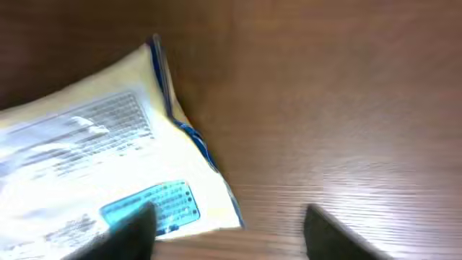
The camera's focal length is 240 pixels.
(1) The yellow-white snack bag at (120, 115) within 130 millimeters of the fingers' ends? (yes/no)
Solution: Yes
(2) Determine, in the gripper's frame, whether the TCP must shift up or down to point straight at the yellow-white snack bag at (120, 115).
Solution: Up
